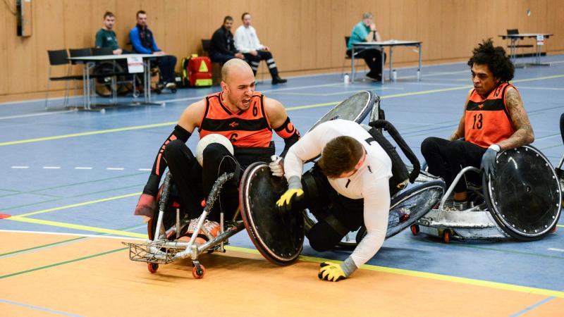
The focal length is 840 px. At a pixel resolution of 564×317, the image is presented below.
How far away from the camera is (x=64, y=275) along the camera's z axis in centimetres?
505

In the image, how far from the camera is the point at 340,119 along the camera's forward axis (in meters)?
5.38

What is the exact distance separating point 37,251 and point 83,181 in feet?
8.93

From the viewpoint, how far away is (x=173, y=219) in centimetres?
552

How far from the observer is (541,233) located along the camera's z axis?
229 inches

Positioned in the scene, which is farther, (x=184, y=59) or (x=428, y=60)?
(x=428, y=60)

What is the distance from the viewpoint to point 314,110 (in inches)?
567

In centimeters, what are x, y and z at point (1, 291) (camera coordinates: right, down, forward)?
(-158, 75, 473)

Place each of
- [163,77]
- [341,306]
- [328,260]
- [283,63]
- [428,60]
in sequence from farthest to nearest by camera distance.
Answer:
[428,60]
[283,63]
[163,77]
[328,260]
[341,306]

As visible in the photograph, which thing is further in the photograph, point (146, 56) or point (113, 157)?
point (146, 56)

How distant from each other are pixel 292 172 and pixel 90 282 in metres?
1.37

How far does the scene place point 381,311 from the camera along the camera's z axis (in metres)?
4.32

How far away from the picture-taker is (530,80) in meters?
20.4

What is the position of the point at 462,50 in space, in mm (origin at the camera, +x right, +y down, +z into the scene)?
(6244, -3736, 29000)

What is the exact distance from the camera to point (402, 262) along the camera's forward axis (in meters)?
5.34

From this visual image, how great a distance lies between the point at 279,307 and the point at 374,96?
1957 mm

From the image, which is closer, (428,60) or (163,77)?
(163,77)

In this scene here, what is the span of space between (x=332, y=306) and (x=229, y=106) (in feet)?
5.64

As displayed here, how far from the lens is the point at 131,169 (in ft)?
29.4

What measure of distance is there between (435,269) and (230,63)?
1.84 m

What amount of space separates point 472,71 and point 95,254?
9.84 feet

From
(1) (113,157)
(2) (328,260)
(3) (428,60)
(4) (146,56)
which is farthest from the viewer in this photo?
(3) (428,60)

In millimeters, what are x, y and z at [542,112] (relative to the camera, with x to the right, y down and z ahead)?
(4294, -761, 13844)
